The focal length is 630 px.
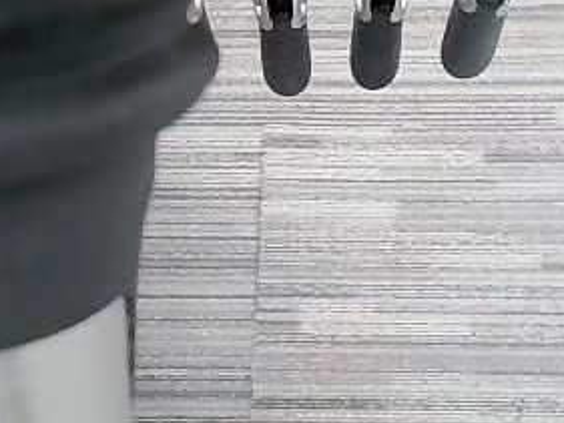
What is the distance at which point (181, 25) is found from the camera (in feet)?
0.206

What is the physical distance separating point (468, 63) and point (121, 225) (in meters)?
0.144

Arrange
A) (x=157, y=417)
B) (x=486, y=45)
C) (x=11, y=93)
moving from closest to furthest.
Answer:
(x=11, y=93) < (x=486, y=45) < (x=157, y=417)

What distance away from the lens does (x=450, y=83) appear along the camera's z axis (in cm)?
61.3

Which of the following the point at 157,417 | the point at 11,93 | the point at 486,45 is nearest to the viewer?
the point at 11,93

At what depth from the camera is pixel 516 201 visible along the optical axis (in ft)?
1.882

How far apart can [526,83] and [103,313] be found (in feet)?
2.017

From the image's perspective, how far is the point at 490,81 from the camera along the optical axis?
0.615 meters

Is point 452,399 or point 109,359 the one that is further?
point 452,399

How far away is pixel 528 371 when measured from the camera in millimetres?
523

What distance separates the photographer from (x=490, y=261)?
0.554m

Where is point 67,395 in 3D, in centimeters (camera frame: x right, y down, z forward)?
(-2.4, 2.0, 6.8)

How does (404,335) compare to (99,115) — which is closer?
(99,115)

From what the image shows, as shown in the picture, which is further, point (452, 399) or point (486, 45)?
point (452, 399)

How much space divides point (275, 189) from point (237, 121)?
0.254 ft

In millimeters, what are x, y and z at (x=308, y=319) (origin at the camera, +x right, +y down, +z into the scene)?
(22, 92, 532)

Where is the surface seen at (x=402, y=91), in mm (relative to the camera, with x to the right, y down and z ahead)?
(112, -112, 609)

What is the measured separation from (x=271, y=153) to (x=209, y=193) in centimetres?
6.8

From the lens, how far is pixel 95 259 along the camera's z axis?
0.065 meters

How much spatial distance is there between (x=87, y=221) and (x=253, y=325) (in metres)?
0.477

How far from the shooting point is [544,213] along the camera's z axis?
22.45 inches

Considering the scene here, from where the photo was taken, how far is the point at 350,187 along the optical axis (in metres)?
0.574

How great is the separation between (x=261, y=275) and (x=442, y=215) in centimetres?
16.9
